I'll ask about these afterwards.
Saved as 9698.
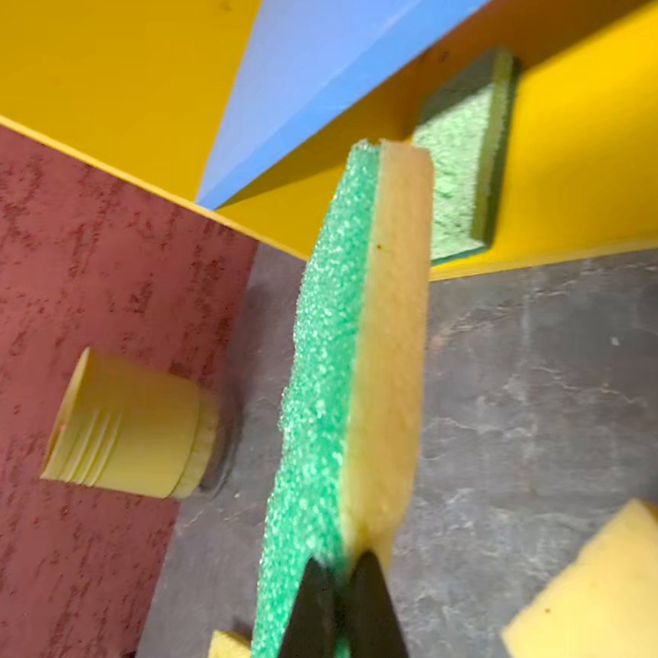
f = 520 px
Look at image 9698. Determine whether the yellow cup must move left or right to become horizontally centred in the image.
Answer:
Right
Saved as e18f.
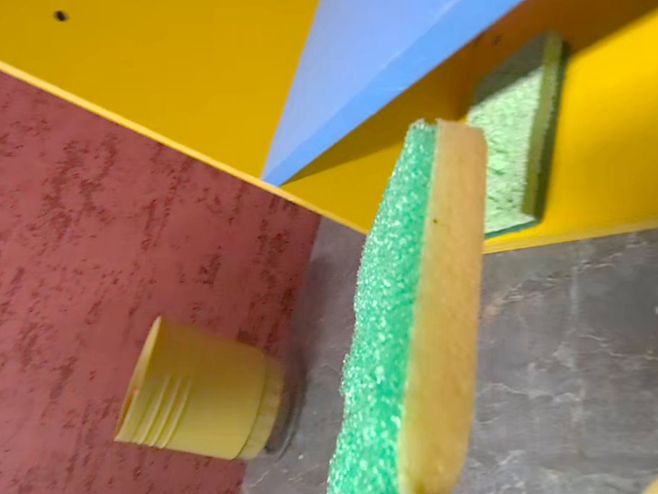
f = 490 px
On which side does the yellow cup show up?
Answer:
Left
